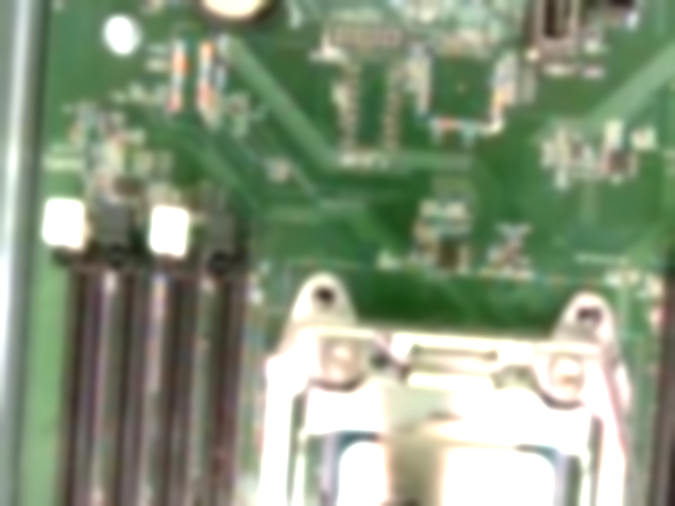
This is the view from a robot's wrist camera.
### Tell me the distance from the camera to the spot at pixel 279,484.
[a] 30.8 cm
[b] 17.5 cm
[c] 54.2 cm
b

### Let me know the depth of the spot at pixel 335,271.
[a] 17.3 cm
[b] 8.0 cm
a

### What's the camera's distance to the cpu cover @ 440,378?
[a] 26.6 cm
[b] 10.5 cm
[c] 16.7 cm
c

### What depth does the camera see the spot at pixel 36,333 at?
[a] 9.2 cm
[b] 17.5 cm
b

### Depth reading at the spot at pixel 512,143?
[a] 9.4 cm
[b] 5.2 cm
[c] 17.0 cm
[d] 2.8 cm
c

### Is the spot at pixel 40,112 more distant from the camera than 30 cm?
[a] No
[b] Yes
a

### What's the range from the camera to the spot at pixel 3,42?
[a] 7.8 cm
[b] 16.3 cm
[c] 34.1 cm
b

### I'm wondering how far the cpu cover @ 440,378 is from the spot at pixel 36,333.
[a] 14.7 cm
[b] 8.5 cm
b

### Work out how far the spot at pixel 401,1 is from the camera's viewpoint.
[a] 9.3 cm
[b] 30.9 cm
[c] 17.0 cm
c

